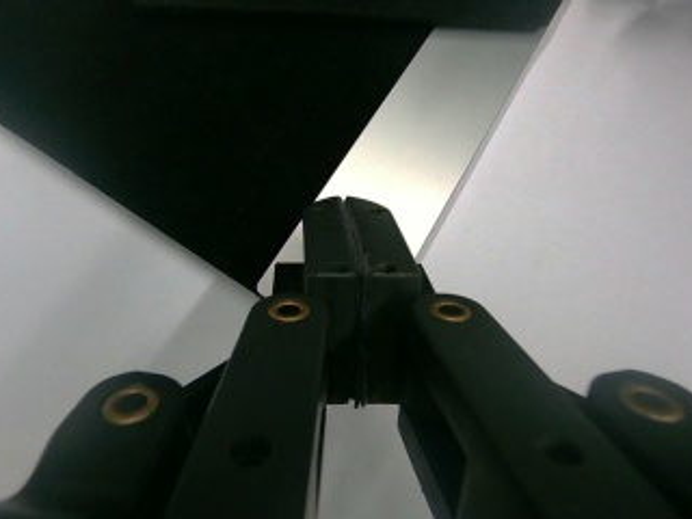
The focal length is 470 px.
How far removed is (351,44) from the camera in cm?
13.8

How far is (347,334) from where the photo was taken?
0.081 metres

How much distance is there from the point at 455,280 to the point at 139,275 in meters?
0.080

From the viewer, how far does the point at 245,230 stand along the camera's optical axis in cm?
11.5

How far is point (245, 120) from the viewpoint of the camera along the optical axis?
12.3cm

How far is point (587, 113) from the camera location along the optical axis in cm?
15.6

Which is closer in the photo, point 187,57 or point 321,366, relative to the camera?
point 321,366

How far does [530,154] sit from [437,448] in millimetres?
104

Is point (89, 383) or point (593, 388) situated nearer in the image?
point (593, 388)

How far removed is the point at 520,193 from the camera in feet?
0.462

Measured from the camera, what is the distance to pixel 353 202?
105 millimetres

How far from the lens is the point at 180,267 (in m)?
0.110

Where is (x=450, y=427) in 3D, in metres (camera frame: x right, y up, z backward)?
(0.014, -0.022, -0.063)

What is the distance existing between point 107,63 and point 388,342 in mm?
102

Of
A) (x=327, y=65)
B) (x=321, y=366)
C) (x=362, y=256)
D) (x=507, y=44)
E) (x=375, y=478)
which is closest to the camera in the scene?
(x=321, y=366)

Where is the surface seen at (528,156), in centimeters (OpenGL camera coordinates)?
(5.5, 3.1, -14.5)

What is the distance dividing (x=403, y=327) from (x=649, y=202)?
115mm

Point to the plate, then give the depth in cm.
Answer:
(178, 120), 11.8 cm
